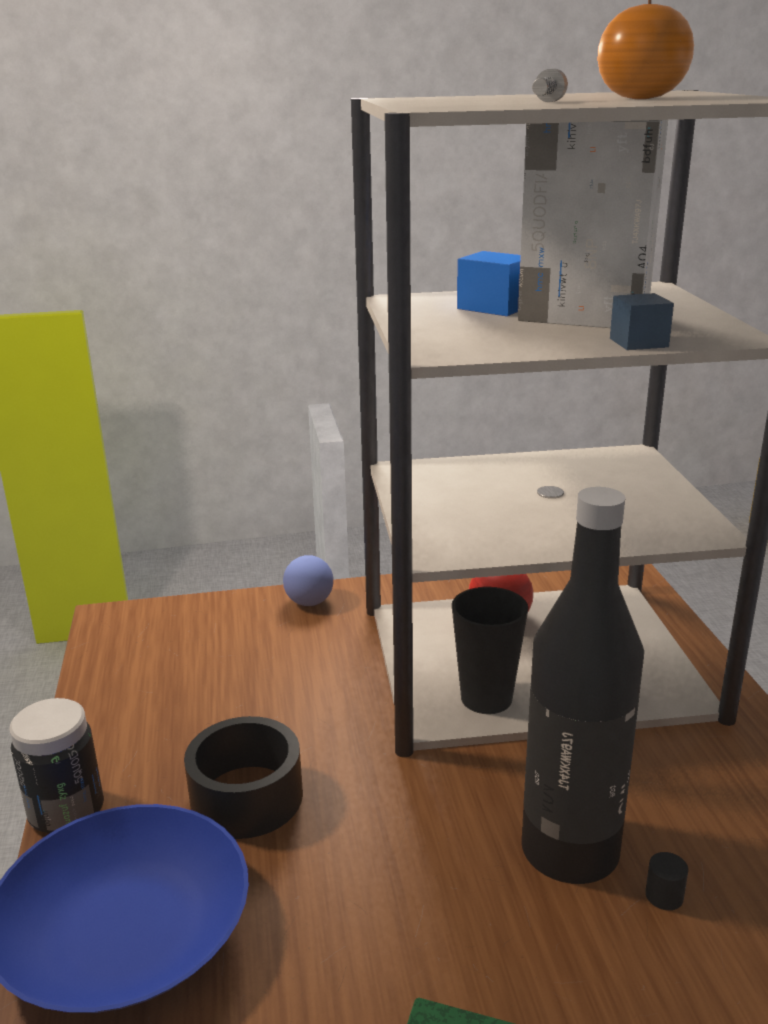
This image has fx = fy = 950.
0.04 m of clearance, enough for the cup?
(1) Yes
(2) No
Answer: 2
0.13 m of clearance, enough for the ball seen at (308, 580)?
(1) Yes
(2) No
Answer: 1
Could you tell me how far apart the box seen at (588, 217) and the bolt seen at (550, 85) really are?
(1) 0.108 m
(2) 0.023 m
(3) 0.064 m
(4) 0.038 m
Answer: 1
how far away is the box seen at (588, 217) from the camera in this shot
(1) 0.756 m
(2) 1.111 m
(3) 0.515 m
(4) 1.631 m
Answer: 1
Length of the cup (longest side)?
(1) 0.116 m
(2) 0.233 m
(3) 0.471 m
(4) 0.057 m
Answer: 1
